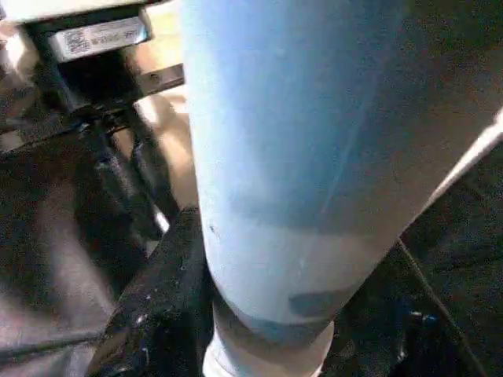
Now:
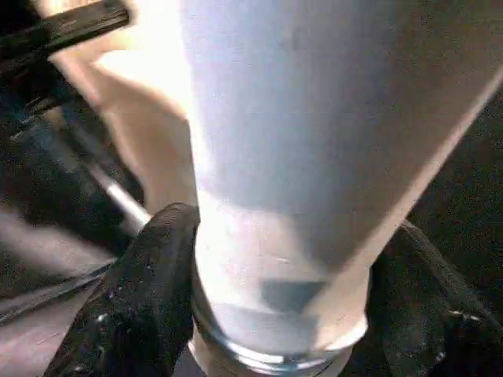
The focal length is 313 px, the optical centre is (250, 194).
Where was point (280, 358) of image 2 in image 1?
out of view
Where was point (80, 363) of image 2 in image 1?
on the gripper
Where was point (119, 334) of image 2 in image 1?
on the gripper
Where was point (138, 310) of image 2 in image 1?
on the gripper
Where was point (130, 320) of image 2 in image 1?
on the gripper
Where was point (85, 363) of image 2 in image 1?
on the gripper
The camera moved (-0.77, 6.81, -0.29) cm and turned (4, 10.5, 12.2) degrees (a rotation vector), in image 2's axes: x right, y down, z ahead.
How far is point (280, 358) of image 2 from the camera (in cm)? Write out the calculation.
Match in image 1: out of view, so can't triangulate
Depth ≈ 8.1 cm
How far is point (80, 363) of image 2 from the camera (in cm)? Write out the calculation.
Match in image 1: it moves with the camera, so can't triangulate
Depth ≈ 5.5 cm
